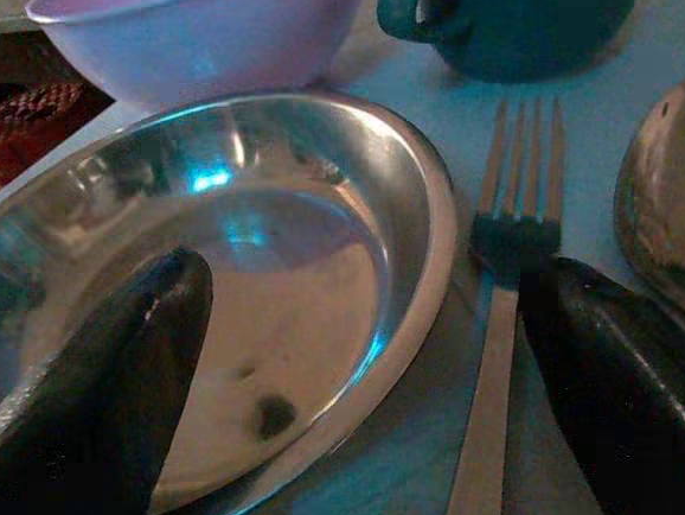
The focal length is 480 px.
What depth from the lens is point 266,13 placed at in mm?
156

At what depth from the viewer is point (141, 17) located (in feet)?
0.491

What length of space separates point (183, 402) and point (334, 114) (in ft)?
0.312

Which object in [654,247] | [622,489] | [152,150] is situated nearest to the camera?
[622,489]

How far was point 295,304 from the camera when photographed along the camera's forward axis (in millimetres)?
133

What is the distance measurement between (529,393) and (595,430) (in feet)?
0.065

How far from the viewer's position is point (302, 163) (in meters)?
0.159

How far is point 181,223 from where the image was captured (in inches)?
6.62

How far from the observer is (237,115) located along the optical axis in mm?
163

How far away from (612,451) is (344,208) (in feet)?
0.320

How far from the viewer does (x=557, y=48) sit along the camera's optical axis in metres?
0.165

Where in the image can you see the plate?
(248, 254)

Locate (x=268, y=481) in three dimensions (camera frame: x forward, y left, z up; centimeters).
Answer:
(7.0, 1.1, -3.3)

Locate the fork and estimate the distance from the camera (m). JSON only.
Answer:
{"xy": [501, 325], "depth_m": 0.105}

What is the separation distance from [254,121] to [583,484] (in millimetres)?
136

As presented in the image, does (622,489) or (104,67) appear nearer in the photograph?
(622,489)

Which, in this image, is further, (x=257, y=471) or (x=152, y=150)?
(x=152, y=150)

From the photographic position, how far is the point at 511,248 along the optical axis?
122 mm

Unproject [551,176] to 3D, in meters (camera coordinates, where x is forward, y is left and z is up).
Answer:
(0.140, -0.061, 0.024)
